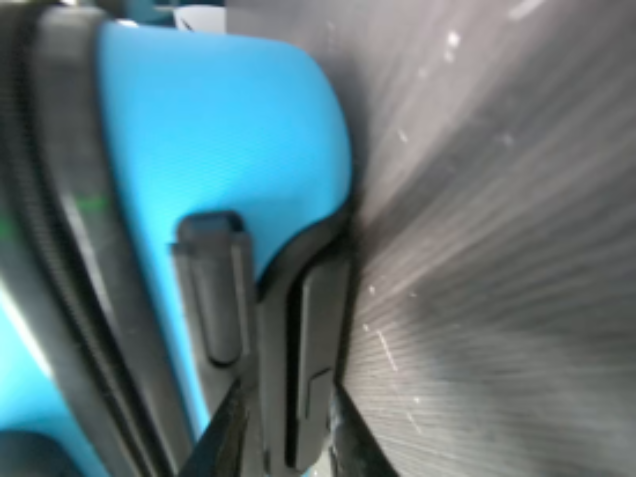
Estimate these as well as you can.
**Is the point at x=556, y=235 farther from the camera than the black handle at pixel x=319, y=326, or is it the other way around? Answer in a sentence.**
Of the point at x=556, y=235 and the black handle at pixel x=319, y=326, the one farther from the camera is the black handle at pixel x=319, y=326.

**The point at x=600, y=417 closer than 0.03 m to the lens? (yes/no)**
No.

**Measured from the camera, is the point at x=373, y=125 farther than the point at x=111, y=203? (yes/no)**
Yes.

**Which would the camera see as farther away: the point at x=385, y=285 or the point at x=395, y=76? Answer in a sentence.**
Comparing how far the point at x=385, y=285 and the point at x=395, y=76 are from the camera, the farther is the point at x=385, y=285.

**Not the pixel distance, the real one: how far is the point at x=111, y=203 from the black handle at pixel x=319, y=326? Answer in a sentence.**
The distance separating the point at x=111, y=203 and the black handle at pixel x=319, y=326 is roughly 0.085 m.

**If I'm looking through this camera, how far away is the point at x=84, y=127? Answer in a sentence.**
From the viewpoint of this photo, the point at x=84, y=127 is 0.060 m away.

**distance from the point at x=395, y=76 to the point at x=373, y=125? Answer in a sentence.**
Measured point to point, the point at x=395, y=76 and the point at x=373, y=125 are 0.017 m apart.

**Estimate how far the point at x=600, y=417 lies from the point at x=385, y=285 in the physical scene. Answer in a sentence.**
Measured point to point, the point at x=385, y=285 and the point at x=600, y=417 are 0.064 m apart.

